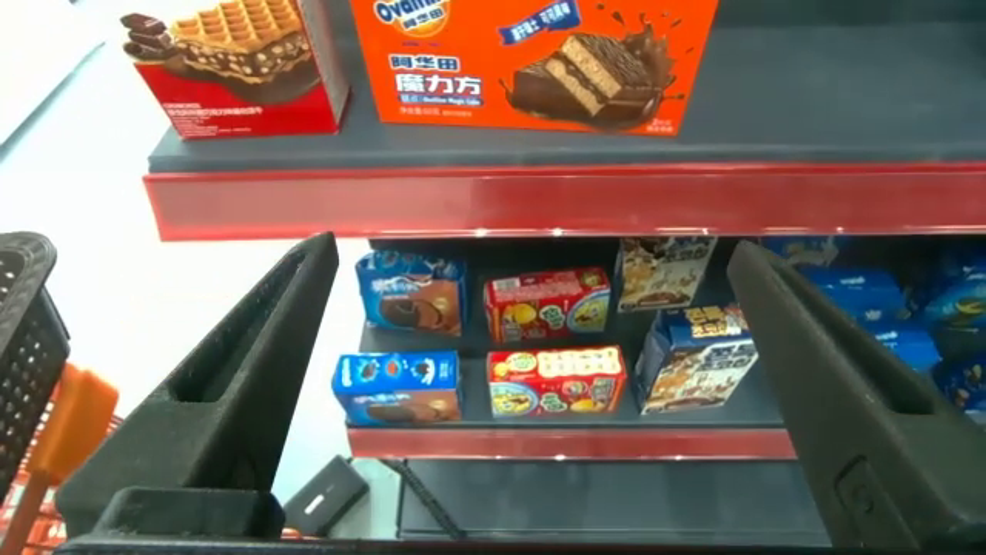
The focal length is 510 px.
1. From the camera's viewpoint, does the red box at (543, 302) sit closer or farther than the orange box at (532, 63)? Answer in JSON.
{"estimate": "farther"}
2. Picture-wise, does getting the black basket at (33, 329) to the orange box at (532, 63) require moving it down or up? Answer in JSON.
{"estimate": "up"}
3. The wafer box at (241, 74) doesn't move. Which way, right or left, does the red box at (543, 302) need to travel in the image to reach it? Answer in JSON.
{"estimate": "left"}
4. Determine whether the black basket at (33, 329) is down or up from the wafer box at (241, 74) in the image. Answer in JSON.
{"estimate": "down"}
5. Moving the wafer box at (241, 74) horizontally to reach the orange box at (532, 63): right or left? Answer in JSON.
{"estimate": "right"}
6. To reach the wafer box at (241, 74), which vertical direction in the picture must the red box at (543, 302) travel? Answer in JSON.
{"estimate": "up"}
